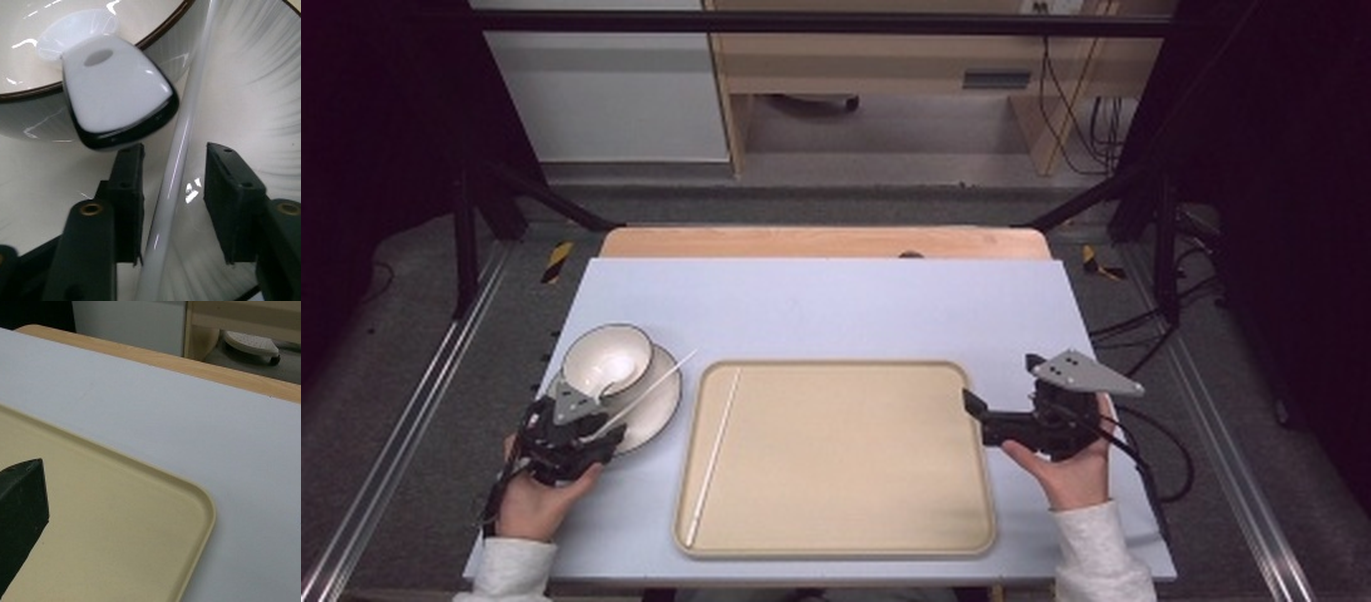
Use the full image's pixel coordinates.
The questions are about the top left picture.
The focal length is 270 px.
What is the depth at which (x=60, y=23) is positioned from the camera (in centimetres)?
13.5

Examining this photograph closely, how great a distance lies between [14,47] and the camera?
125 mm

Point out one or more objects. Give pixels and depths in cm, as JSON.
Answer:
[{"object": "plate", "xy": [268, 113], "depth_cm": 12.4}, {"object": "white spoon", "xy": [113, 94], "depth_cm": 4.5}]

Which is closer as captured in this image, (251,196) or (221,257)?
(251,196)

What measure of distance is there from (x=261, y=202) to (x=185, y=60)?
1.96 inches

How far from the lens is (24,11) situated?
0.127 meters

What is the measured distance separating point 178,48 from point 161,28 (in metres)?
0.012

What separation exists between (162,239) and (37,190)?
0.064 metres

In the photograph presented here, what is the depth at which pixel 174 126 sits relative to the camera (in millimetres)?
131

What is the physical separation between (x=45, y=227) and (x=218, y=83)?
0.349 ft

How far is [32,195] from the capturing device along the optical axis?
12.5cm

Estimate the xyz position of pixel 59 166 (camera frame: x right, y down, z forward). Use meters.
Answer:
(-0.044, 0.008, 0.130)

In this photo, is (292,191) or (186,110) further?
(186,110)

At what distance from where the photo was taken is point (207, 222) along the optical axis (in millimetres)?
109

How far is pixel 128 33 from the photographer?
0.136m

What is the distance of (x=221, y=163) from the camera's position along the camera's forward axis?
82 mm

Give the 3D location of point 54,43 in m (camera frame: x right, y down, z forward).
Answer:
(-0.047, -0.052, 0.132)

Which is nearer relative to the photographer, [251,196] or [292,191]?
[251,196]
